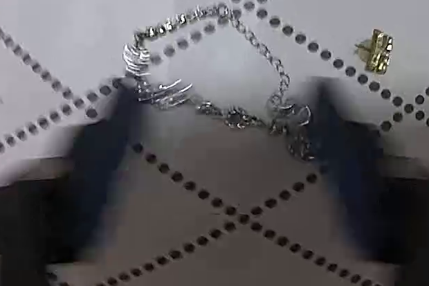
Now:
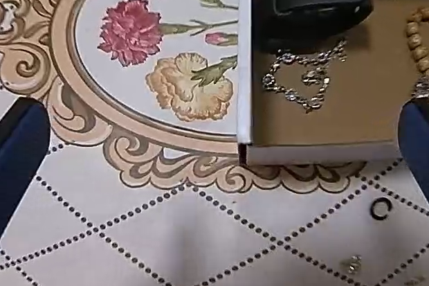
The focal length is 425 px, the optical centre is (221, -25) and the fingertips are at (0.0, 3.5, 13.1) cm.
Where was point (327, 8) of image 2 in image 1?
out of view
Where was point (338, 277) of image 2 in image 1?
[352, 77]
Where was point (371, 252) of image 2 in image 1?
[405, 33]
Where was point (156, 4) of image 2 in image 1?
out of view
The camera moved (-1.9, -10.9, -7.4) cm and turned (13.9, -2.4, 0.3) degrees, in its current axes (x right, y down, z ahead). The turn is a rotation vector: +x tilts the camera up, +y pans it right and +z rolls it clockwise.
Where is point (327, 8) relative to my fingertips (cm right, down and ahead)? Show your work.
Match in image 1: out of view, so can't triangulate
Depth ≈ 22.9 cm
Right of the camera = (x − centre x) × depth ÷ focal length = (327 − 221) × 22.9 ÷ 425 = 5.7 cm
Down from the camera = (y − centre y) × depth ÷ focal length = (8 − (-25)) × 22.9 ÷ 425 = 1.8 cm
From the fingertips = (right, down, depth) − fingertips = (5.7, 1.8, 22.9) − (0.0, 3.5, 13.1) = (5.7, -1.7, 9.8) cm
Between the fingers? no
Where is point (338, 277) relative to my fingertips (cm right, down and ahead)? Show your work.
Match in image 1: (352, 77)
Lens distortion: too large to triangulate
Depth ≈ 19.1 cm
Right of the camera ≈ 6.6 cm
Down from the camera ≈ 17.2 cm
From the fingertips = (right, down, depth) − fingertips = (6.6, 17.2, 19.1) − (0.0, 3.5, 13.1) = (6.6, 13.7, 6.0) cm
Between the fingers? no
